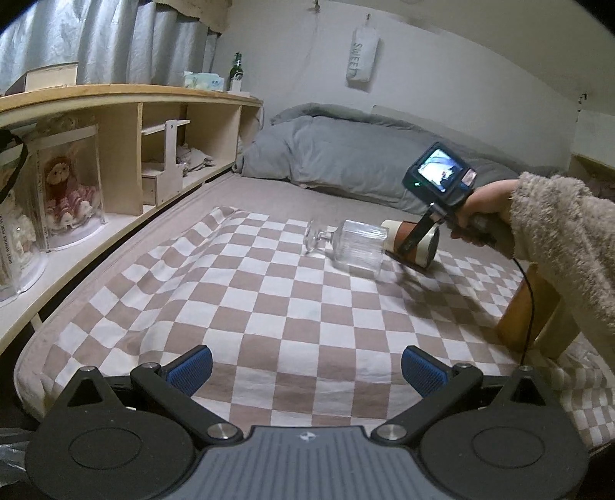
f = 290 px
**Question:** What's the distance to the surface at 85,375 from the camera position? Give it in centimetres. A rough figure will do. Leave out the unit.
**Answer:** 7

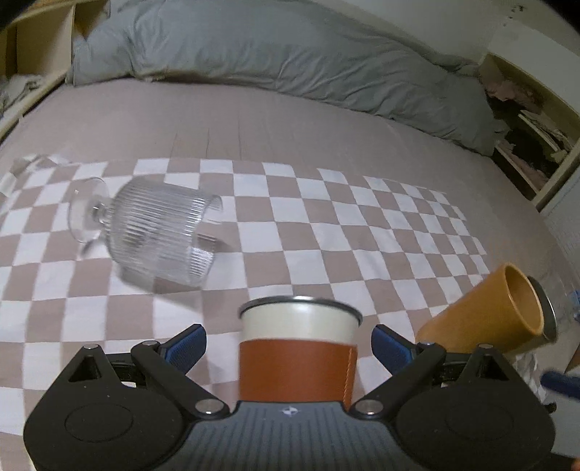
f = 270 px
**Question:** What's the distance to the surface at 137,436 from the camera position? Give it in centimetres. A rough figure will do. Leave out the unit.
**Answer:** 4

